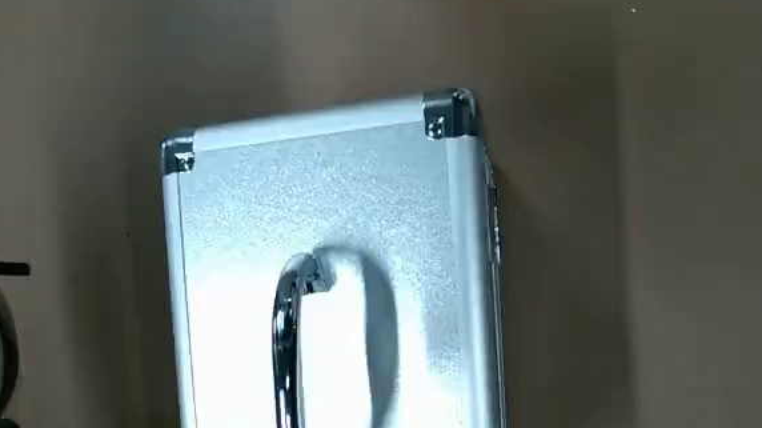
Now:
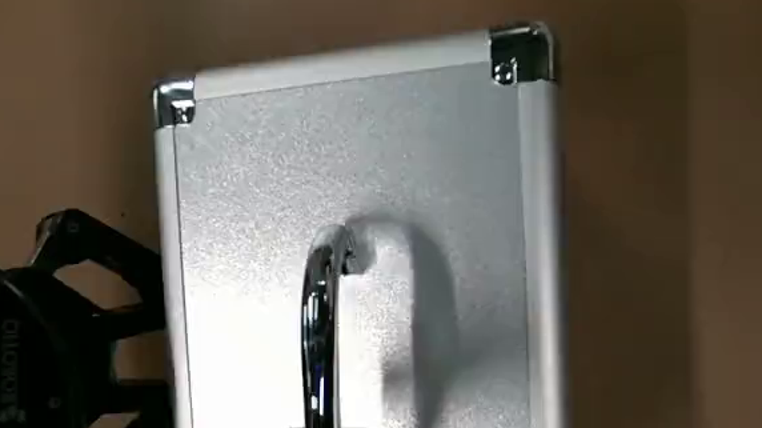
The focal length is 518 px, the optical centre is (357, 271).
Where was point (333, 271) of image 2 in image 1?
[298, 291]
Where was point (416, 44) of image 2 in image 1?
[366, 107]
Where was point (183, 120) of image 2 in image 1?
[185, 168]
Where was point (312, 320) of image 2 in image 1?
[280, 329]
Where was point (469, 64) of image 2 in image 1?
[408, 123]
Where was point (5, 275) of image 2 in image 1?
moved
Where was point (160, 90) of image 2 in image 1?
[166, 143]
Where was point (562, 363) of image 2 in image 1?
[488, 362]
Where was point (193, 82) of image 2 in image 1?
[192, 137]
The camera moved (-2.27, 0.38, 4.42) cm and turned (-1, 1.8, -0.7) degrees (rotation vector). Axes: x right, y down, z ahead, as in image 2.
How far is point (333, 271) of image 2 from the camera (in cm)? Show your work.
In image 1: (298, 291)
Lens distortion: small
With the camera's turn undone = (298, 291) rotated by (1, -1.8, 0.7) degrees = (281, 281)
Parallax in x = 281 − 333 = -52 px
Pixels from centre = 281 − 357 = -76 px
Depth = (focal length × move right − pixels from centre × move ahead) ÷ parallax = (518 × (-2.27) − (-76) × 4.42) ÷ (-52) = (-1175.86 − (-335.92)) ÷ (-52) = -839.94 ÷ (-52) = 16.2 cm
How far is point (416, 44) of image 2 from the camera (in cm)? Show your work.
In image 1: (366, 107)
Lens distortion: small
With the camera's turn undone = (366, 107) rotated by (1, -1.8, 0.7) degrees = (352, 97)
Parallax in x = 352 − 416 = -64 px
Pixels from centre = 352 − 357 = -5 px
Depth = (focal length × move right − pixels from centre × move ahead) ÷ parallax = (518 × (-2.27) − (-5) × 4.42) ÷ (-64) = (-1175.86 − (-22.1)) ÷ (-64) = -1153.76 ÷ (-64) = 18.0 cm
